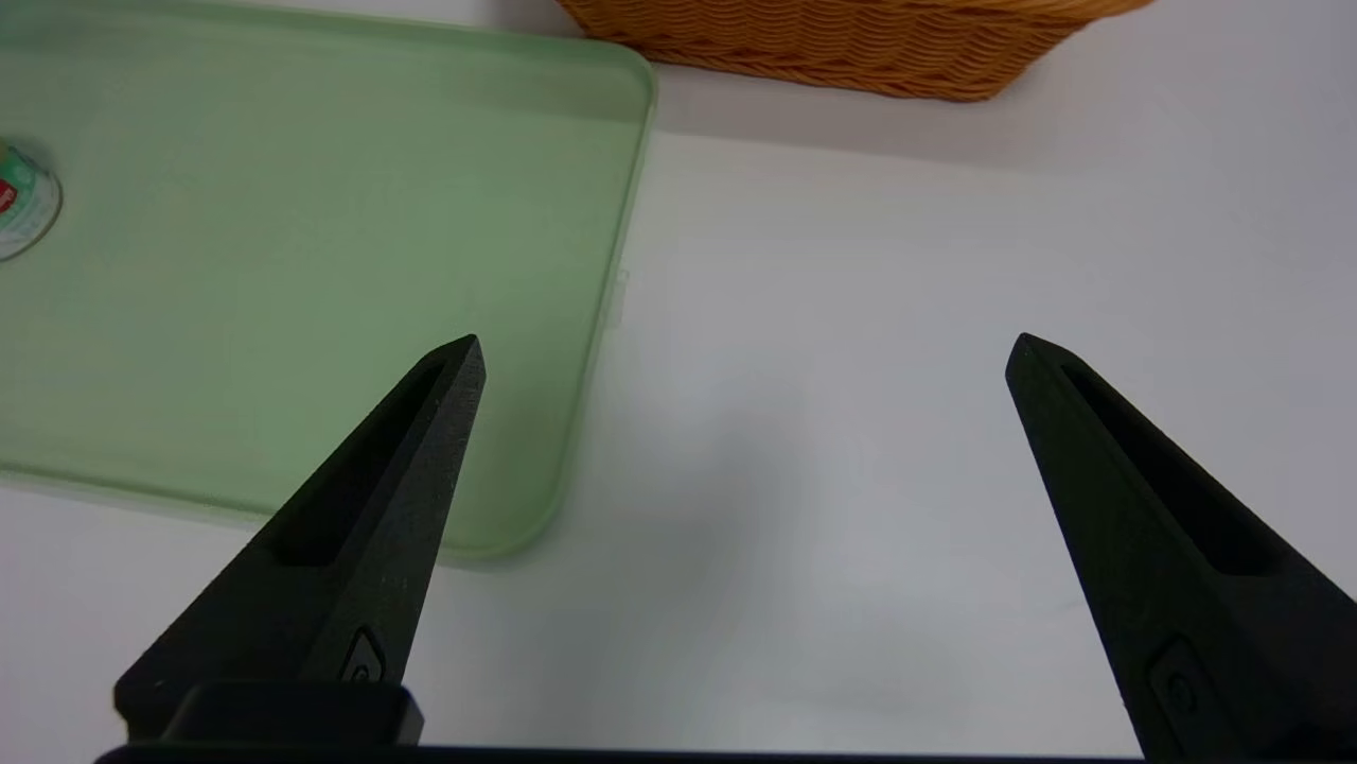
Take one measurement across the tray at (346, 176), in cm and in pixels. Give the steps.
Real size ≈ 27.5 cm
Opposite edges: (34, 247), (603, 307)
Size in the image = √((603 - 34)² + (307 - 247)²) = 572 px
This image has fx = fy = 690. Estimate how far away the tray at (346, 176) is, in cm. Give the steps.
Depth = focal length × real size / size in the image = 690 × 27.5 / 572 = 33.2 cm
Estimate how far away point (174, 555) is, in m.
0.271
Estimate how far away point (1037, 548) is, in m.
0.266
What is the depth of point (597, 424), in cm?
28.9
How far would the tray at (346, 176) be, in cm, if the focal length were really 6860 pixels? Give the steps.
Depth = focal length × real size / size in the image = 6860 × 27.5 / 572 = 329.8 cm
